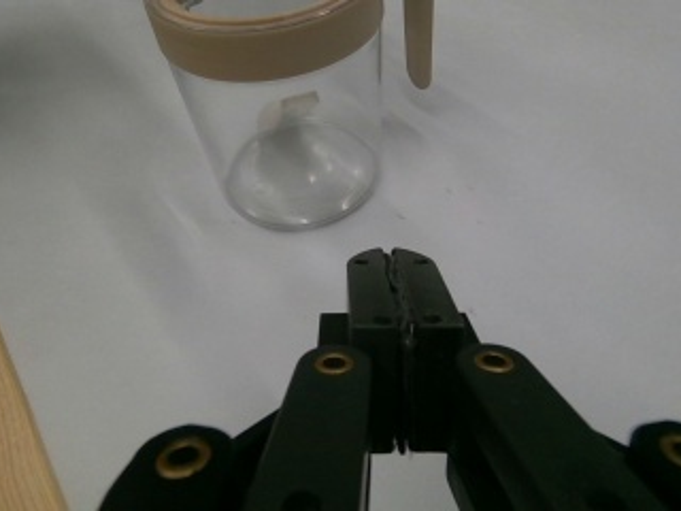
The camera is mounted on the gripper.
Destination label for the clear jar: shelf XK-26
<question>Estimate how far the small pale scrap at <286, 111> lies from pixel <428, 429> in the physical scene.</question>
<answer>0.115 m.</answer>
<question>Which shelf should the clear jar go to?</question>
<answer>The clear jar should go to shelf XK-26.</answer>
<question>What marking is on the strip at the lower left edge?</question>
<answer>Light wood grain</answer>
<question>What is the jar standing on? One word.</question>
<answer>Table</answer>
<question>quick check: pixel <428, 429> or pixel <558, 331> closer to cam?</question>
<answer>Pixel <428, 429>.</answer>
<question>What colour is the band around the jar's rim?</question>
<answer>Tan or light brown</answer>
